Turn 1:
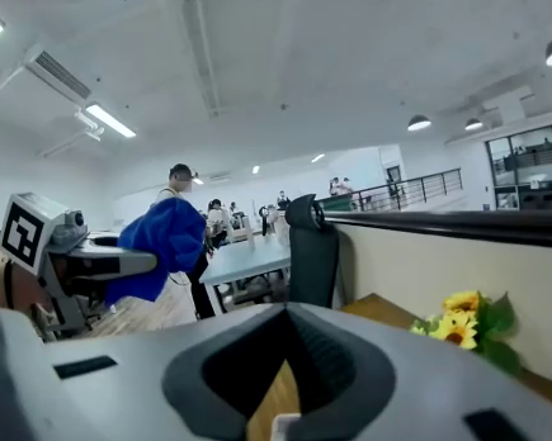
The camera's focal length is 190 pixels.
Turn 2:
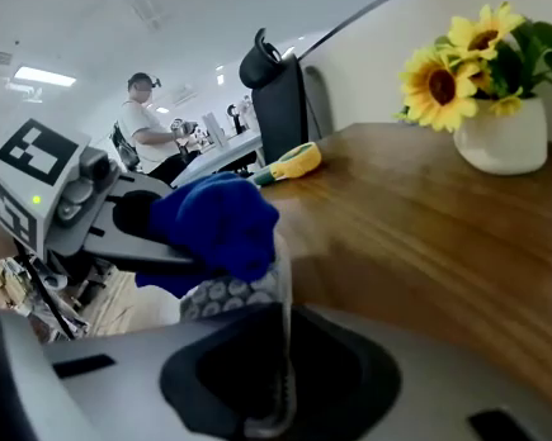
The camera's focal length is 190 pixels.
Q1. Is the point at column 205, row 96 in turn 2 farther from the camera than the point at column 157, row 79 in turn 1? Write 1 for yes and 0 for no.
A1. 1

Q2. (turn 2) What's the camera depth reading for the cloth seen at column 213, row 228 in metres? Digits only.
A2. 0.15

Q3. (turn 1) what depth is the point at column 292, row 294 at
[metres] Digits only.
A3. 1.10

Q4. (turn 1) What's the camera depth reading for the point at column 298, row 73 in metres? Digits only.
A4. 2.85

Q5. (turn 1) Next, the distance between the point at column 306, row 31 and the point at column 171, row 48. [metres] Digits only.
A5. 1.86

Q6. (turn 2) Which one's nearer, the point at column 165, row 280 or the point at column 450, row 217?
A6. point at column 450, row 217

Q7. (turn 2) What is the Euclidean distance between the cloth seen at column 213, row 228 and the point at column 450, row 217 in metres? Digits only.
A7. 0.20

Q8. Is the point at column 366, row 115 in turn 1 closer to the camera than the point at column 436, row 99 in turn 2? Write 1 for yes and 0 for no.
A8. 0

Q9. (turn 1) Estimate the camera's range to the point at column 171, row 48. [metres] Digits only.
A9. 1.77

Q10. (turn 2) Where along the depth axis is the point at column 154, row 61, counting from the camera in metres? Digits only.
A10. 2.51

